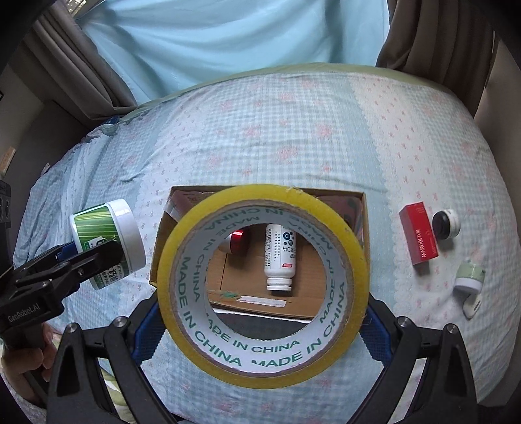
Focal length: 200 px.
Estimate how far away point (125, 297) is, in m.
0.382
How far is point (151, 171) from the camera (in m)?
0.487
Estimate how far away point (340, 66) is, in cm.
46.2
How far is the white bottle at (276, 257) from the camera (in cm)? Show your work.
Real size ≈ 4.6 cm
Edges: (264, 257), (295, 257)
Size in the image = 295 − 264 = 31 px
Distance from the camera = focal length × real size ÷ size in the image = 200 × 4.6 ÷ 31 = 29.7 cm
